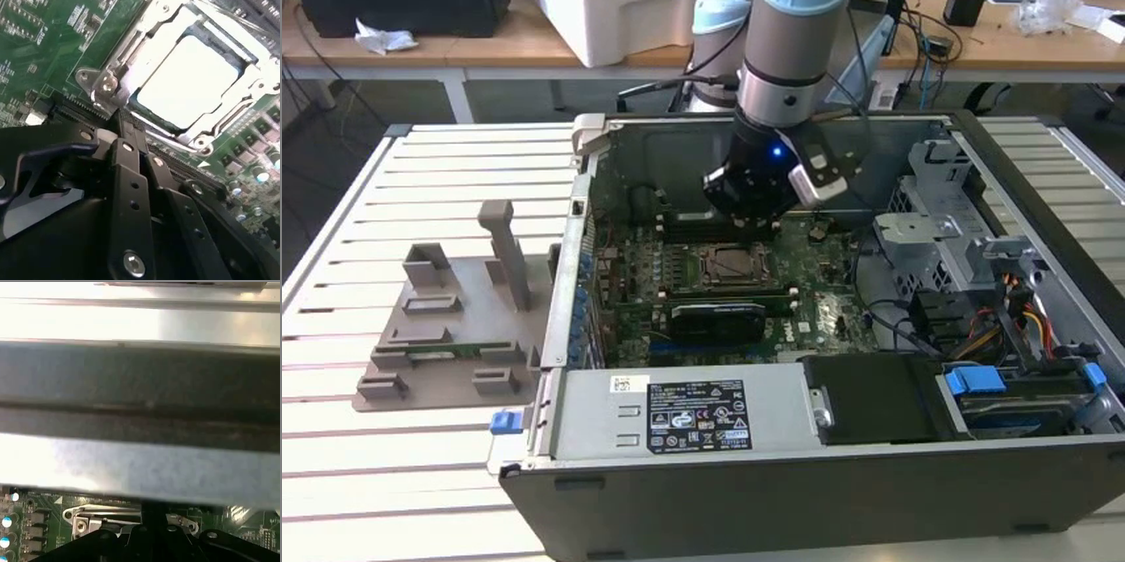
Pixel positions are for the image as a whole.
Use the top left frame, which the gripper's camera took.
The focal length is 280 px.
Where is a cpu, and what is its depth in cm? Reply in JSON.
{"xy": [188, 91], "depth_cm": 15.2}
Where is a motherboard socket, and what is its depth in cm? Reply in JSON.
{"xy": [113, 79], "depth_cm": 14.9}
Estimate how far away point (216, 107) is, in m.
0.160
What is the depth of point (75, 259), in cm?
6.7
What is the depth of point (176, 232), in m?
0.087
